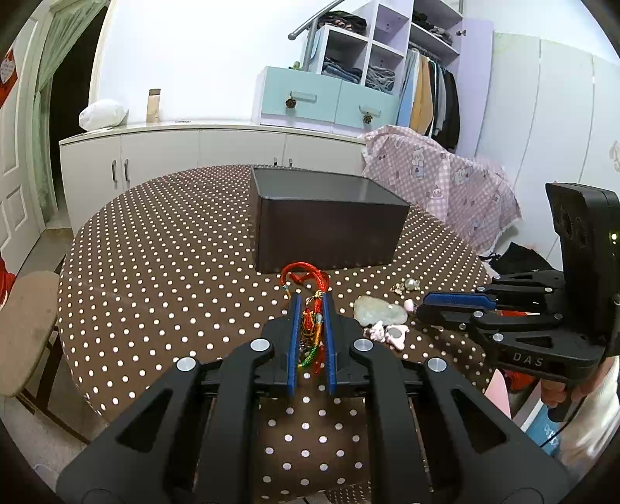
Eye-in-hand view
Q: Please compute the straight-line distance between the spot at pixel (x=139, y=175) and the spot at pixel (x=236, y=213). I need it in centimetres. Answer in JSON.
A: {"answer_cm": 87.8}
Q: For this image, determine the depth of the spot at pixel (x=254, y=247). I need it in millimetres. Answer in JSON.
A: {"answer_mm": 200}
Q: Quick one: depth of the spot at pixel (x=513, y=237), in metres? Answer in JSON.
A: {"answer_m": 1.028}
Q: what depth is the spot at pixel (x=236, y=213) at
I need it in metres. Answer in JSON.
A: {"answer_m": 0.289}
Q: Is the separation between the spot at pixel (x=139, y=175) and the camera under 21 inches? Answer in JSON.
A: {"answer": false}
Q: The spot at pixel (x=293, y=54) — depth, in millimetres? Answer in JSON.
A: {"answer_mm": 1125}
